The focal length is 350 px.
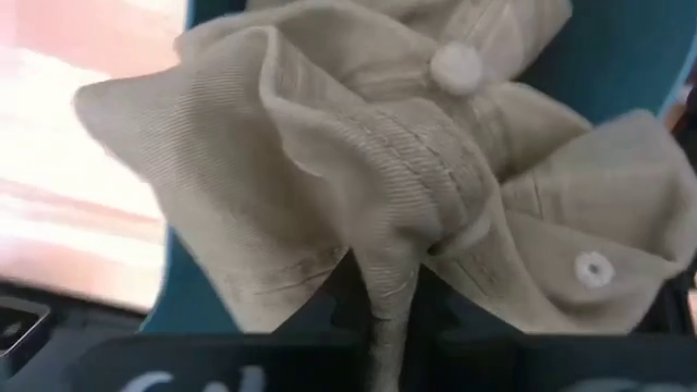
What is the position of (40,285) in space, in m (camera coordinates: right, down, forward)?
(-0.257, 0.075, 0.294)

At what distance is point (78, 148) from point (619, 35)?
0.327 meters

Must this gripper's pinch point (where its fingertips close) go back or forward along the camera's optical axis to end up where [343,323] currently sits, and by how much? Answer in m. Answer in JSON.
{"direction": "back", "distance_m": 0.051}

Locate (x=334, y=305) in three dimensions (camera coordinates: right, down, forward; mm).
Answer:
(-2, 20, 63)

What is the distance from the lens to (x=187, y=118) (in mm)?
98

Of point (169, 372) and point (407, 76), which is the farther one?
point (407, 76)

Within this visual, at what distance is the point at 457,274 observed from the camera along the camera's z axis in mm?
105

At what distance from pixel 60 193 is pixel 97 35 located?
126 mm

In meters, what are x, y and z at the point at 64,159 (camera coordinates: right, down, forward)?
(-0.208, -0.027, 0.258)

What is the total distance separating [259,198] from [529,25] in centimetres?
11.8

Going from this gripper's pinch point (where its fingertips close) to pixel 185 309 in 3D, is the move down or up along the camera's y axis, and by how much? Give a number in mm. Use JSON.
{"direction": "down", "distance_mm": 53}

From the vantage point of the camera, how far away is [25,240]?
287 millimetres

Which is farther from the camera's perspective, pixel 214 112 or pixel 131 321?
pixel 131 321

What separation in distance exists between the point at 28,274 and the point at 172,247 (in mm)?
200

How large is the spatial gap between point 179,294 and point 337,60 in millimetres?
177

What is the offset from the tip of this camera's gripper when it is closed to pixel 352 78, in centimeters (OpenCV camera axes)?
(-0.9, -5.7, 0.7)

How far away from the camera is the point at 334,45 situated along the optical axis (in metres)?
0.114

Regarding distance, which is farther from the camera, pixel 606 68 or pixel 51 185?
pixel 51 185

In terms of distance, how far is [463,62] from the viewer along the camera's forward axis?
0.355ft

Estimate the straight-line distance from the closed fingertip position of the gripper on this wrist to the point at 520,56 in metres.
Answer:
0.094

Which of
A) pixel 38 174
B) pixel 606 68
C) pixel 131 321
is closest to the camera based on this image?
pixel 606 68

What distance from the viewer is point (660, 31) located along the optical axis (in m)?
0.130

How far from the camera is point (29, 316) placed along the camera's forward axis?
10.68 inches

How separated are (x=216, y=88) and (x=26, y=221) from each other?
28.9cm

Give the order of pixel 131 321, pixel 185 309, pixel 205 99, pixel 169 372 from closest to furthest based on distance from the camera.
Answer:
pixel 169 372 → pixel 205 99 → pixel 185 309 → pixel 131 321

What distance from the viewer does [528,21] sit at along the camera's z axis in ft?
0.429

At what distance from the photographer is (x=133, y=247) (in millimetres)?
292
